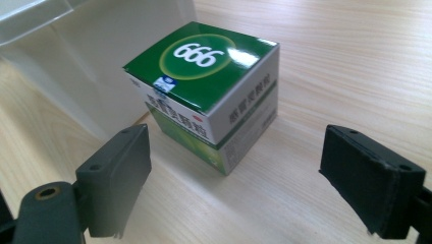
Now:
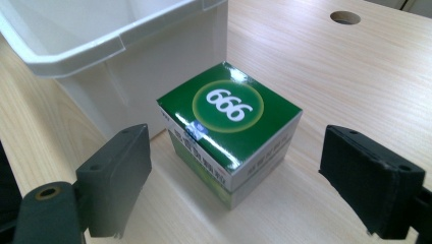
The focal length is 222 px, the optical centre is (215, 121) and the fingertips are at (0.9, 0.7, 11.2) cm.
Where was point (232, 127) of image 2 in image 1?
[202, 73]
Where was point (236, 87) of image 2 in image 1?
[205, 39]
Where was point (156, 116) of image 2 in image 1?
[131, 92]
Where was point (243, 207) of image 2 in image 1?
[239, 170]
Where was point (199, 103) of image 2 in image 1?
[166, 60]
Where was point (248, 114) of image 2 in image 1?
[219, 58]
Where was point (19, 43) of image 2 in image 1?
out of view
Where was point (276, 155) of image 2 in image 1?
[263, 103]
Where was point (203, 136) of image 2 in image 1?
[172, 87]
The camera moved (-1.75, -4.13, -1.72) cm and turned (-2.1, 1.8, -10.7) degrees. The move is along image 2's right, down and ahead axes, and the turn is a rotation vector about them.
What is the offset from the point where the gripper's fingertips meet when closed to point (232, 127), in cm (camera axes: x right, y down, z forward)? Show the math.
Match in image 1: (202, 73)
Lens distortion: small
Without the rotation = (202, 73) rotated by (2.1, -1.8, 10.7) degrees = (205, 62)
Disparity in y = 62 - 127 = -65 px
Pixels from centre = 62 - 121 = -59 px
Depth = (focal length · move down - pixels from centre · move ahead) / disparity = (222 · (-4.13) - (-59) · (-1.72)) / (-65) = (-916.86 - 101.48) / (-65) = -1018.34 / (-65) = 15.7 cm
Right of the camera = (x - centre x) · depth / focal length = (232 - 215) · 15.7 / 222 = 1.2 cm
Down from the camera = (y - centre y) · depth / focal length = (127 - 121) · 15.7 / 222 = 0.4 cm
From the fingertips = (right, down, depth) - fingertips = (1.2, 0.4, 15.7) - (0.9, 0.7, 11.2) = (0.3, -0.3, 4.5) cm
Between the fingers? no
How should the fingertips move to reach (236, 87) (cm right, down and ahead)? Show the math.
Match in image 1: (205, 39)
Lens distortion: small
Without the rotation = (205, 39) rotated by (2.1, -1.8, 10.7) degrees = (214, 28)
Disparity in y = 28 - 87 = -59 px
Pixels from centre = 28 - 121 = -93 px
Depth = (focal length · move down - pixels from centre · move ahead) / disparity = (222 · (-4.13) - (-93) · (-1.72)) / (-59) = (-916.86 - 159.96) / (-59) = -1076.82 / (-59) = 18.3 cm
Right of the camera = (x - centre x) · depth / focal length = (236 - 215) · 18.3 / 222 = 1.7 cm
Down from the camera = (y - centre y) · depth / focal length = (87 - 121) · 18.3 / 222 = -2.8 cm
From the fingertips = (right, down, depth) - fingertips = (1.7, -2.8, 18.3) - (0.9, 0.7, 11.2) = (0.8, -3.5, 7.1) cm
Between the fingers? no
